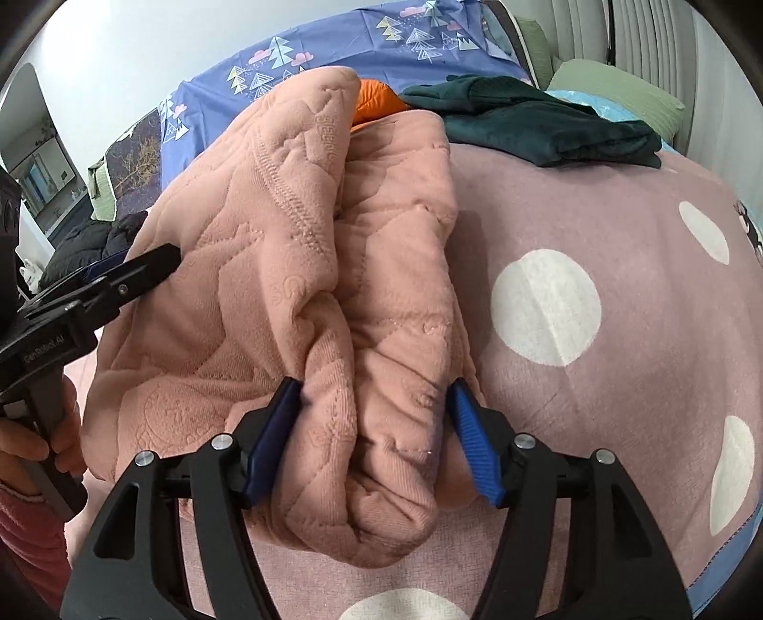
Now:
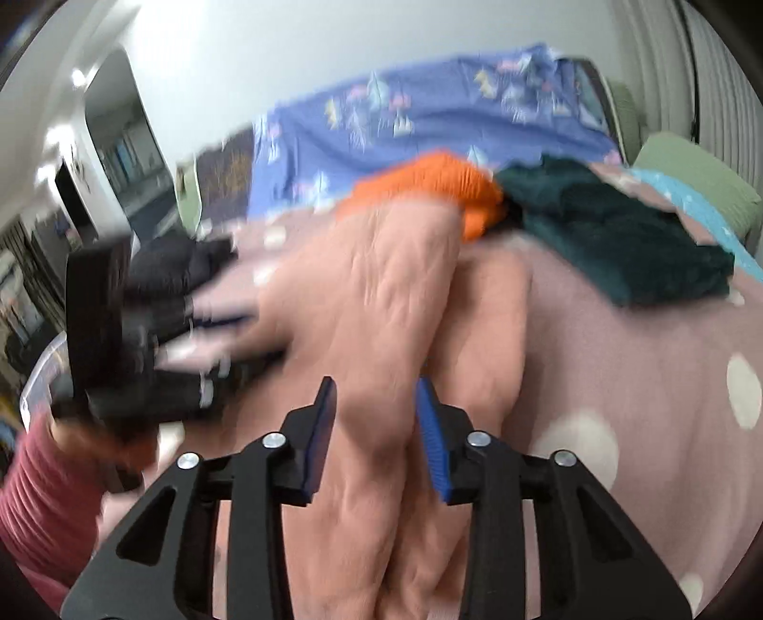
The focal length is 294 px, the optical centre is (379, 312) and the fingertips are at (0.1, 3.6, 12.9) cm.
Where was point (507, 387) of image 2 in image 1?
[441, 207]
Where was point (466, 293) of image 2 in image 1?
[375, 141]
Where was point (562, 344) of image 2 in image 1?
[492, 196]
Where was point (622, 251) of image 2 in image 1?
[535, 117]
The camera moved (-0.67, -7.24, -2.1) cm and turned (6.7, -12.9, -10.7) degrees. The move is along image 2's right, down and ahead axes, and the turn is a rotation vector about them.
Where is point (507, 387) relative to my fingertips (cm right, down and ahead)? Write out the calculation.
Same point in image 1: (441, 207)
Lens distortion: too large to triangulate
Depth: about 14.7 cm
Right of the camera: about 7.1 cm
Down from the camera: about 4.2 cm
From the fingertips = (right, down, depth) - fingertips = (7.1, 4.2, 14.7) - (0.1, 3.6, 12.9) = (7.0, 0.6, 1.8) cm
If I closed now, would that point be between the fingertips? no
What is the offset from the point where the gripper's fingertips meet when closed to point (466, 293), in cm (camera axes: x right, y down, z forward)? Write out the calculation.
Same point in image 1: (375, 141)
Lens distortion: too large to triangulate
Depth: about 19.1 cm
Right of the camera: about 5.9 cm
Down from the camera: about -1.2 cm
From the fingertips = (right, down, depth) - fingertips = (5.9, -1.2, 19.1) - (0.1, 3.6, 12.9) = (5.8, -4.8, 6.2) cm
If I closed now, would that point be between the fingertips? no
